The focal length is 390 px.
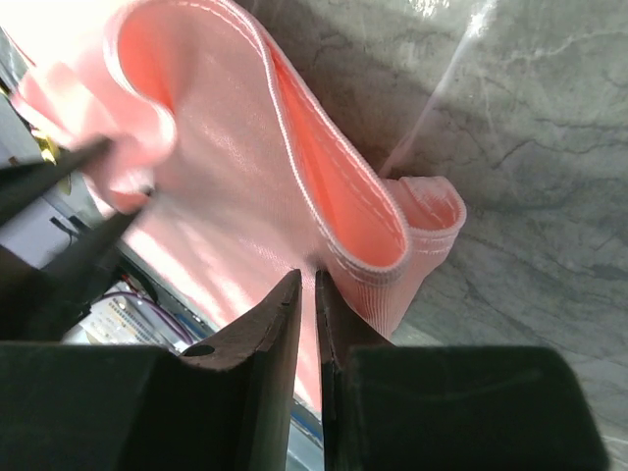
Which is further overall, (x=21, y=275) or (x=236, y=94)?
(x=21, y=275)

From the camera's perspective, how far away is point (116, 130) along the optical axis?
190 millimetres

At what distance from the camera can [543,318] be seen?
0.297 feet

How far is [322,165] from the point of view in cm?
10.4

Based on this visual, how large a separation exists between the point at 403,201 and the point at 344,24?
4.1cm

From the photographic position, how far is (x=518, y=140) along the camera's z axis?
0.067m

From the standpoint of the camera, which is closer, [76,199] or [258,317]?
[258,317]

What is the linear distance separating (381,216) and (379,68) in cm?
3.6

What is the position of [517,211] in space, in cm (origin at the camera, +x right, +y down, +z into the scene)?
(3.9, -0.4, 7.6)

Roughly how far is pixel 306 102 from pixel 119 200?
15.5 centimetres

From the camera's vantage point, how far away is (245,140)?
127 mm

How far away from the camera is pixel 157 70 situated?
129 millimetres

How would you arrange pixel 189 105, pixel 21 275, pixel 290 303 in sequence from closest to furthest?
pixel 290 303 → pixel 189 105 → pixel 21 275

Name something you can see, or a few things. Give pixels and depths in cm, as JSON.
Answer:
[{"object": "napkin", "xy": [216, 167], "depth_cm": 15.2}]

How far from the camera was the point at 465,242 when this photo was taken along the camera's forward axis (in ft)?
0.300

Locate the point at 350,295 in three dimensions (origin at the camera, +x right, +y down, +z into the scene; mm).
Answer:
(9, 19, 120)

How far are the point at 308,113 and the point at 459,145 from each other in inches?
1.48

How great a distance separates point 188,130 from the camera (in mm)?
146
